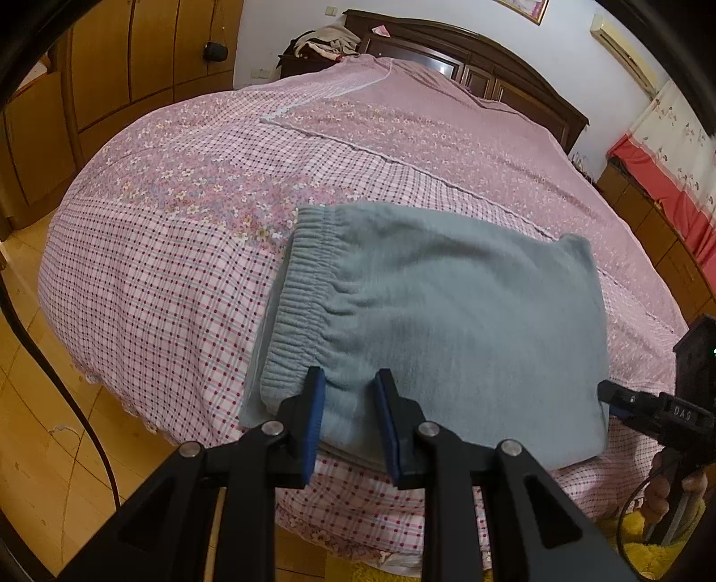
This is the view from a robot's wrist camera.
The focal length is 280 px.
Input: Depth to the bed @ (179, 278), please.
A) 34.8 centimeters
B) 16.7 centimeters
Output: B
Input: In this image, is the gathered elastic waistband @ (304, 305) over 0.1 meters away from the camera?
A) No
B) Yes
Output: B
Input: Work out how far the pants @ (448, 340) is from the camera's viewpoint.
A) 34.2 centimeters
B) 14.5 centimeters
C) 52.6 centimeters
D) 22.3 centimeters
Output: B
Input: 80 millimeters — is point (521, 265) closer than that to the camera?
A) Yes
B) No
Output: B
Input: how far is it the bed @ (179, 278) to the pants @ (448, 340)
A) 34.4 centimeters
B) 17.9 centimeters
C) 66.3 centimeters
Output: B
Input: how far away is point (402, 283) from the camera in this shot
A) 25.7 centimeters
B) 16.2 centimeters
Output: B
